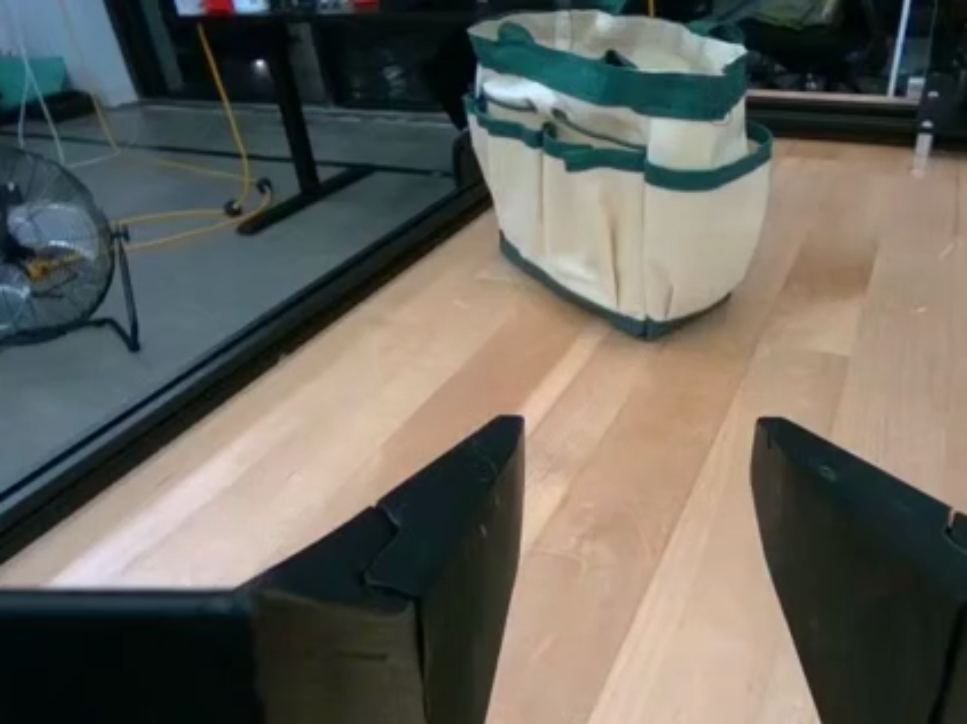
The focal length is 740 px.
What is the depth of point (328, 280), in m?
0.44
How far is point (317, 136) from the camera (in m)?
3.55
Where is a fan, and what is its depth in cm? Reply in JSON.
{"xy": [3, 255], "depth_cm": 185.5}
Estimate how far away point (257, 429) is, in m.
0.34
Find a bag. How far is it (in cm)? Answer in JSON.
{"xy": [624, 159], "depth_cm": 35.6}
